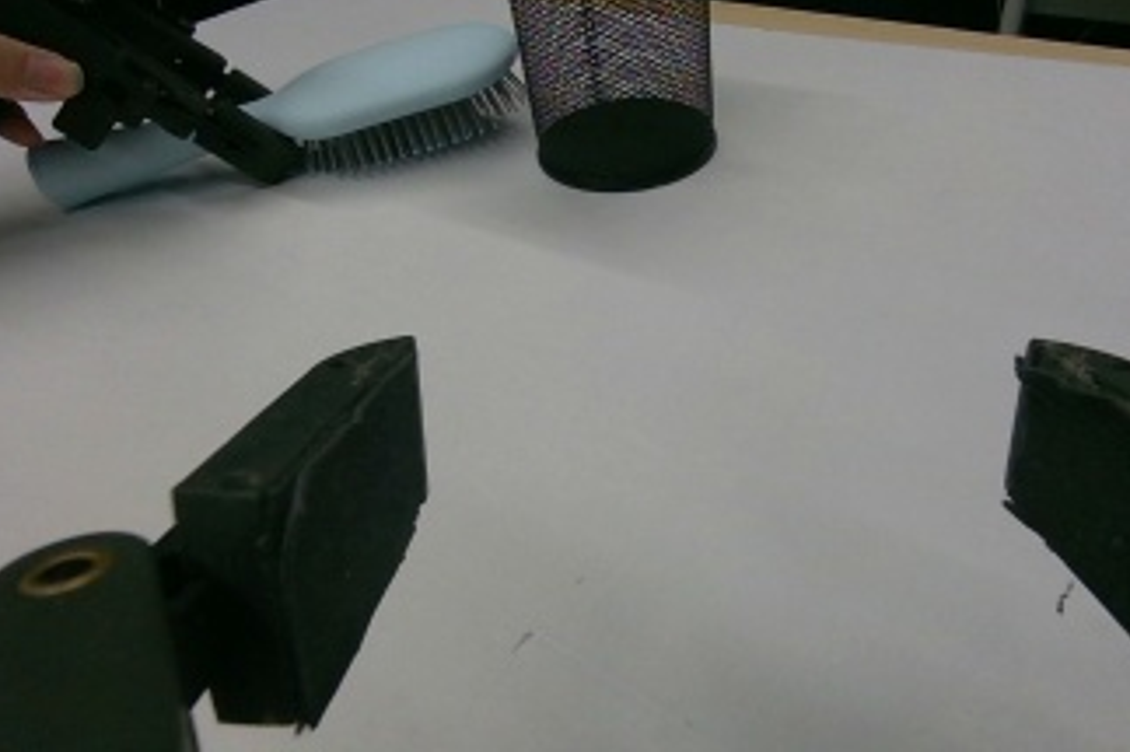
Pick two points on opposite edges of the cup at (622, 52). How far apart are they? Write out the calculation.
Actual size ~ 7.4 cm
Endpoints: (523, 52), (708, 52)
Apparent size = 708 - 523 = 185 px
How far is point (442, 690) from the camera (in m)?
0.168
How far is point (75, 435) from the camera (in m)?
0.239
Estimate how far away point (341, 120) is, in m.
0.341
